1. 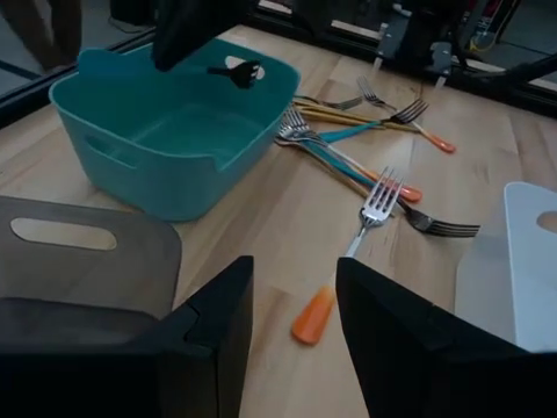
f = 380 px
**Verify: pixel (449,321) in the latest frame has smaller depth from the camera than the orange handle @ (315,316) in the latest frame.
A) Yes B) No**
A

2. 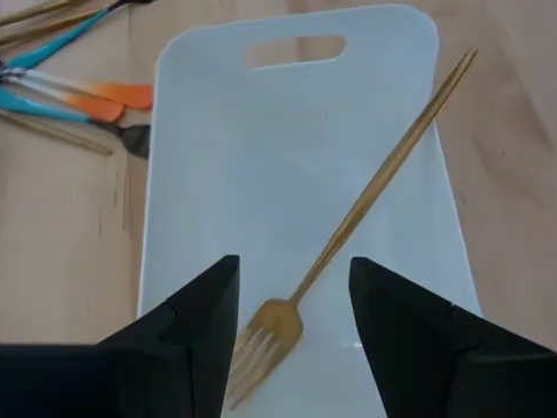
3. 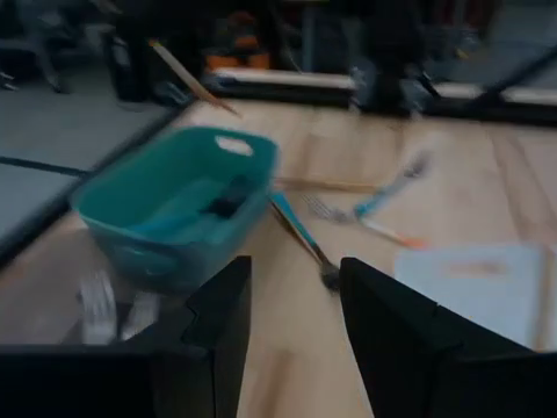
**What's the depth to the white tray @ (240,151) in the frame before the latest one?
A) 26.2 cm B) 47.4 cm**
A

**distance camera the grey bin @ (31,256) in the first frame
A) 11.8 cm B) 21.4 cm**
B

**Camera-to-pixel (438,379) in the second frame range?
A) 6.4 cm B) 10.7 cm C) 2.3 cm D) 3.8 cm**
A

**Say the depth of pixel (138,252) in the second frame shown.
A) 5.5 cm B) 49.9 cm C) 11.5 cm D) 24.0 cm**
D

